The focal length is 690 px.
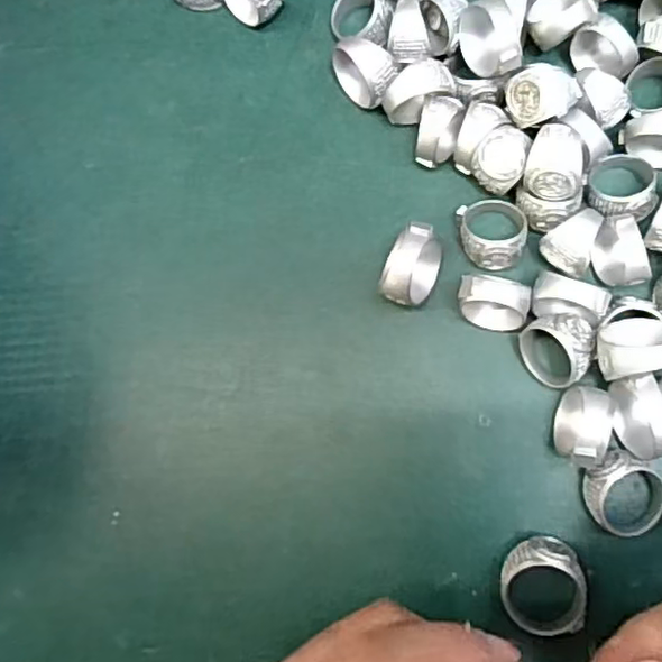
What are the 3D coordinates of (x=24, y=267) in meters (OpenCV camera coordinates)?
(-0.115, -0.027, 0.288)

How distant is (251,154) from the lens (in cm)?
27.6

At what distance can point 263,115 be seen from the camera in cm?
27.8

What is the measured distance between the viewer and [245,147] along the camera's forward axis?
277 mm

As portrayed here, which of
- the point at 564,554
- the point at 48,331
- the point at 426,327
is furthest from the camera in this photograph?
the point at 48,331

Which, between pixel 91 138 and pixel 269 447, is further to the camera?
pixel 91 138

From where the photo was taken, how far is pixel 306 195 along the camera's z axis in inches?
10.59

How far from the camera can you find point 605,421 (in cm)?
23.4

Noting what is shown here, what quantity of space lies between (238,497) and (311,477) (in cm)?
2.6

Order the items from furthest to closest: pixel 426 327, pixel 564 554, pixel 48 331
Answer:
pixel 48 331, pixel 426 327, pixel 564 554

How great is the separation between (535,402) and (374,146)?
0.115m

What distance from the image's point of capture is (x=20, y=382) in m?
0.279

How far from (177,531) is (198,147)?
142 mm

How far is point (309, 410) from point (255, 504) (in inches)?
1.41

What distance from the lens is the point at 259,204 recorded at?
10.72 inches

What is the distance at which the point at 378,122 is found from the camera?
0.871 feet

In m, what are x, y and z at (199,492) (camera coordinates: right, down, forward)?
(-0.043, 0.053, 0.261)

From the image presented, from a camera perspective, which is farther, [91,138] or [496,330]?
[91,138]

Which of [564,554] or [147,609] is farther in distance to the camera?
[147,609]

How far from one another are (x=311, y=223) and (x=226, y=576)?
125 millimetres

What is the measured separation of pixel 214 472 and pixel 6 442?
2.99 inches

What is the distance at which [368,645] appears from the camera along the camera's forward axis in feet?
0.545

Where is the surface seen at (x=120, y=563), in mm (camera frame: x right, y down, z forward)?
(-68, 75, 263)
